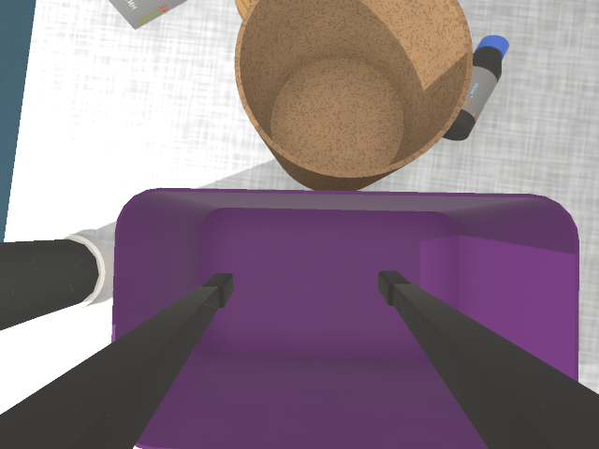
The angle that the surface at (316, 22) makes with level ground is 88 degrees.
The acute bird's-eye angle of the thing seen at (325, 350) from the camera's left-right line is 1 degree.
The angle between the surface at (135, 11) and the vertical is 0 degrees.
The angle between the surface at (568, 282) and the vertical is 0 degrees.
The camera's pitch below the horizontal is 87 degrees.
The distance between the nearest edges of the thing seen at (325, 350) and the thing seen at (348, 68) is 1 centimeter.
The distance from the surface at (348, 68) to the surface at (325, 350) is 33 centimeters.
